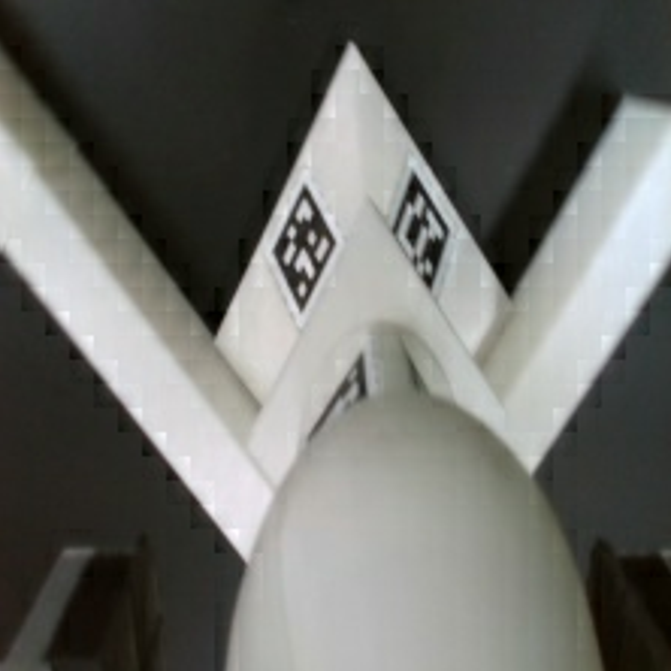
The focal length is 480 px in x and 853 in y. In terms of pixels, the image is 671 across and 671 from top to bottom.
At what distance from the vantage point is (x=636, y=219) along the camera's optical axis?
0.539 ft

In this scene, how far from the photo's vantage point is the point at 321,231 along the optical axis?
0.18 metres

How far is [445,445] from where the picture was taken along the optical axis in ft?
0.26

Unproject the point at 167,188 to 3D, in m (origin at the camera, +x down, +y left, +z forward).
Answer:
(-0.033, 0.067, 0.192)

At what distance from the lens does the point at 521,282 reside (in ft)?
0.65

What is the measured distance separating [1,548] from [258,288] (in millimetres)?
143

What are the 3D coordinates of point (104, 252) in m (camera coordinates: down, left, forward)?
(-0.017, 0.083, 0.172)

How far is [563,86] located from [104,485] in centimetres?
21.6

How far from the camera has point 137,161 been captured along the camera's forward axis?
19.0cm

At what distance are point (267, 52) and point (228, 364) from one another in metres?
0.07

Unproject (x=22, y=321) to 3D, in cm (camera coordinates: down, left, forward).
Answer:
(-0.3, 13.1, 20.2)

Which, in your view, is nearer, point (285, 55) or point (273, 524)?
point (273, 524)

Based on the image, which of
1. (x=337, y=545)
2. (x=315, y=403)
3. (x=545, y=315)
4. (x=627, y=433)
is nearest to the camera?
(x=337, y=545)

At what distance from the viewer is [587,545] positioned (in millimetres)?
228

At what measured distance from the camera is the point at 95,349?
171 mm

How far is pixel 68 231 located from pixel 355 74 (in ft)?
0.35

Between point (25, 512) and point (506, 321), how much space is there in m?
0.22

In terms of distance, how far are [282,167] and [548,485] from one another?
14.6cm

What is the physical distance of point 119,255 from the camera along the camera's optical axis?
0.585 ft

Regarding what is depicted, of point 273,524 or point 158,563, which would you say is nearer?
point 273,524

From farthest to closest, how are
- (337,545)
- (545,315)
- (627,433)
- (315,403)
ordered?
(627,433) → (545,315) → (315,403) → (337,545)

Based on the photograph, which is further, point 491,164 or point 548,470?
point 548,470

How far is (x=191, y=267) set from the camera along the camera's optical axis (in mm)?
198
